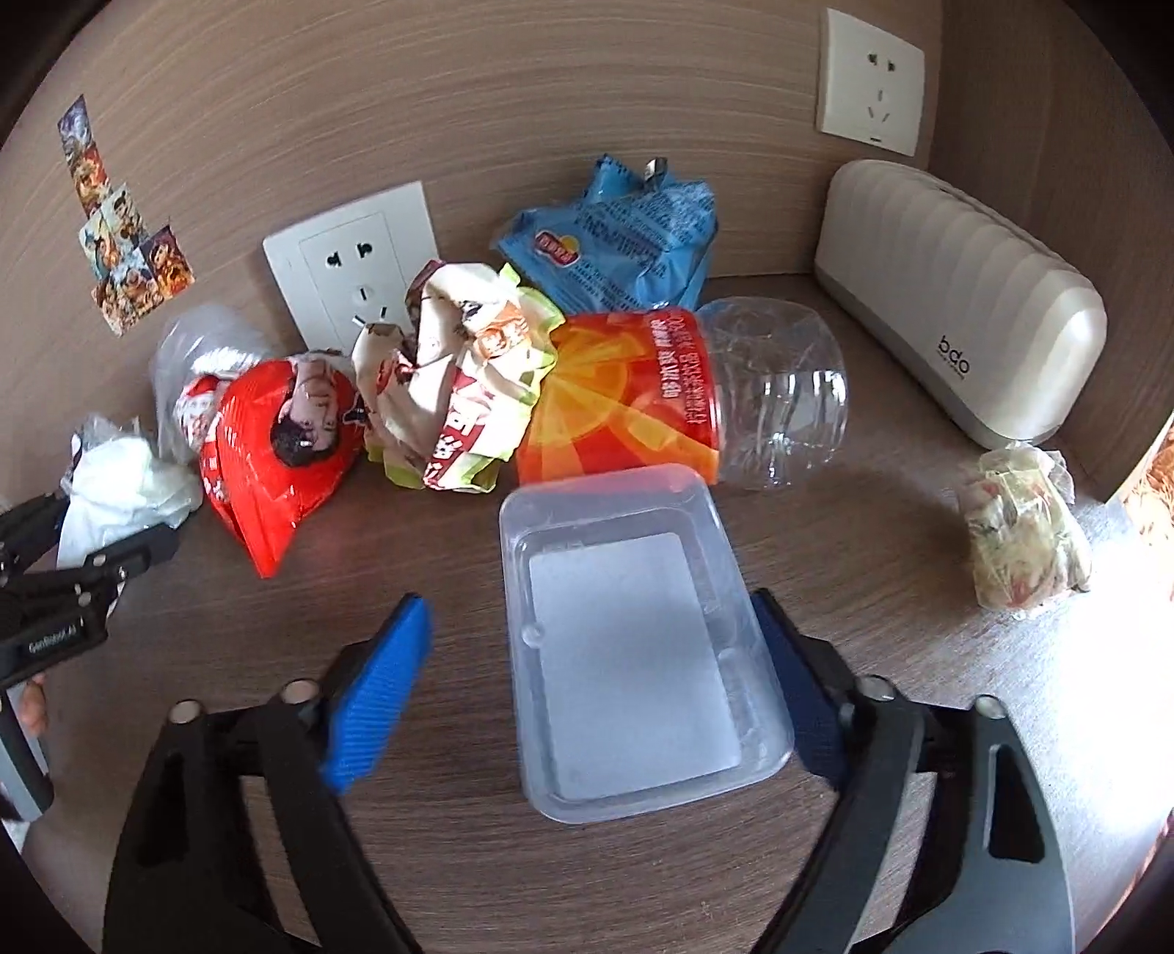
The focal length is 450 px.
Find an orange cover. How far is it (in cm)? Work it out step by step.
Location: (629, 395)
Edge pixels: (541, 395), (716, 395)
Apparent size = 716 - 541 = 175 px
Physical size: about 4.9 cm
Depth = focal length * physical size / apparent size = 450 * 4.9 / 175 = 12.6 cm
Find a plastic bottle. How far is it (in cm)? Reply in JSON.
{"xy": [776, 362], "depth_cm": 12.3}
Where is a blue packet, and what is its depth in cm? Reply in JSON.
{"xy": [633, 243], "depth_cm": 15.5}
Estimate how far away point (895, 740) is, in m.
0.051
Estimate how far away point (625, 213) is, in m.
0.148
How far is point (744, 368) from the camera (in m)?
0.125
